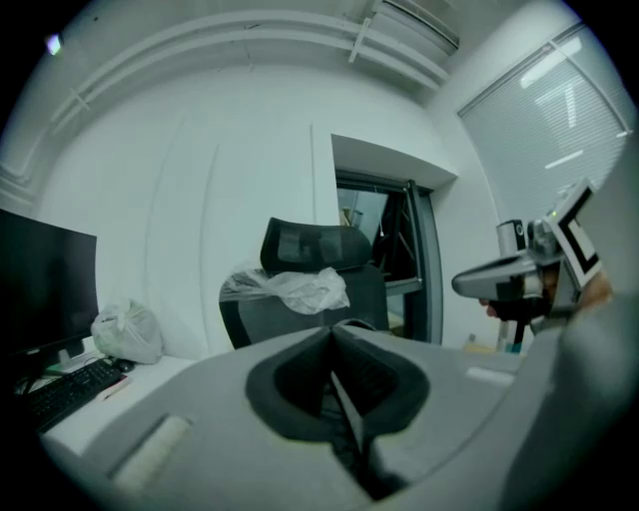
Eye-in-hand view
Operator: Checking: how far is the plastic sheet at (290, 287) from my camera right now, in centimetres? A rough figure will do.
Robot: 34 centimetres
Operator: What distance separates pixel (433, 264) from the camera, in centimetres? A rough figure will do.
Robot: 130 centimetres
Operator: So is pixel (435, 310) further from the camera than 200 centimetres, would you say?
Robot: no
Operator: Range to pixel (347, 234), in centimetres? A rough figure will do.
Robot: 52 centimetres
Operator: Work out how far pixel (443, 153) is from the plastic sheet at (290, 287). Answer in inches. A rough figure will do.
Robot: 68 inches
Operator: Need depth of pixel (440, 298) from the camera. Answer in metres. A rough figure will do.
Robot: 1.27 metres
